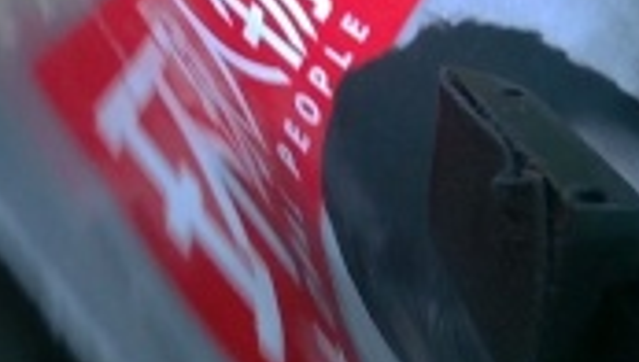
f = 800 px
Report the depth value at the point at column 522, row 212.
1: 8 centimeters
2: 17 centimeters
Answer:
1
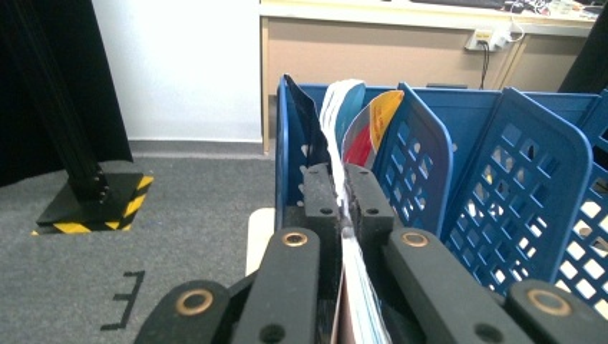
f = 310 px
Report the depth value at the point at column 512, row 42.
1: 143 centimeters
2: 228 centimeters
Answer:
1
